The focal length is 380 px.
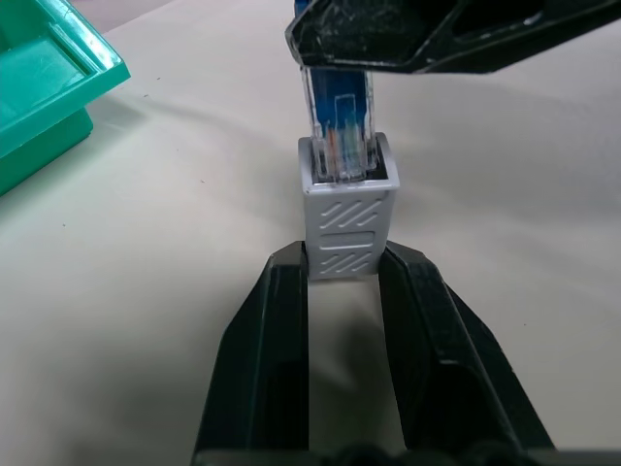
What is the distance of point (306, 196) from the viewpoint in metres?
0.080

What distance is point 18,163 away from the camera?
0.489 feet

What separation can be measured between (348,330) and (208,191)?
7.7 cm

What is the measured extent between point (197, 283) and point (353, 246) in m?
0.050

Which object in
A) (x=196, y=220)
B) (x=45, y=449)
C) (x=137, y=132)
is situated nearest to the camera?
(x=45, y=449)

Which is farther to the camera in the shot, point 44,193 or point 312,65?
point 44,193

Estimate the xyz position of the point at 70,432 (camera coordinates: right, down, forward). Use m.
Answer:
(-0.055, 0.045, 0.088)

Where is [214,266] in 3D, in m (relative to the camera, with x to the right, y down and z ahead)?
(-0.029, 0.009, 0.117)

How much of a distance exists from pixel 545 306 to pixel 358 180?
0.062 meters

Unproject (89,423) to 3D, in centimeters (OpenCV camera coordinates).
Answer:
(-5.1, 4.4, 8.9)

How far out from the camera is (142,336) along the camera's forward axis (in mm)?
103

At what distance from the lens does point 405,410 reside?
7.0cm

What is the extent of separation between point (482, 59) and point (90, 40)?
0.152 metres

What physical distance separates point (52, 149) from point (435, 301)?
0.549 feet

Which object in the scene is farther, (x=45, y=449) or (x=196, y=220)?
(x=196, y=220)

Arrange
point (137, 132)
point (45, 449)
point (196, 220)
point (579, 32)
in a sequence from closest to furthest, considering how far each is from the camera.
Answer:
point (579, 32) → point (45, 449) → point (196, 220) → point (137, 132)

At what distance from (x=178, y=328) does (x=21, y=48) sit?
12.1cm

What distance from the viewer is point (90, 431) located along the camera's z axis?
8.7 centimetres

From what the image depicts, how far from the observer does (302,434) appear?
0.064m

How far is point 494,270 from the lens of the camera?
10.7cm

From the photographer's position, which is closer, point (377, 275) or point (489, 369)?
point (489, 369)

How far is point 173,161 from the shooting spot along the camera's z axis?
0.159 metres

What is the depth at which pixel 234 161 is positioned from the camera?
154mm
